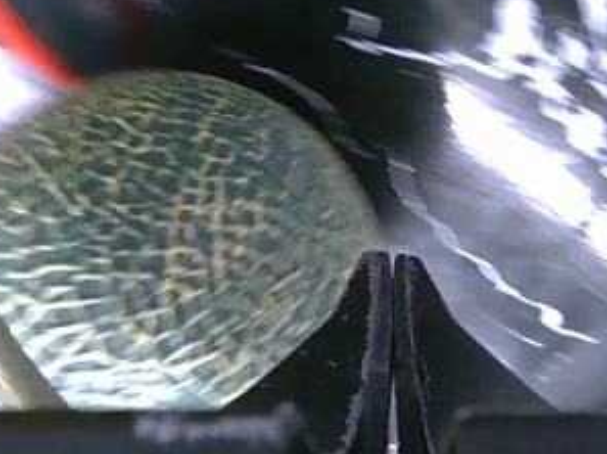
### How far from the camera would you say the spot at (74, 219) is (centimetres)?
18 cm

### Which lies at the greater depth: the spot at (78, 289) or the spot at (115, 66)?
The spot at (115, 66)

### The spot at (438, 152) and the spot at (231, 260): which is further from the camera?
The spot at (438, 152)

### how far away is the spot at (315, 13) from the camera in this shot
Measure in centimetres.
23 cm

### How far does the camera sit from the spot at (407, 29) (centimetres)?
22 cm

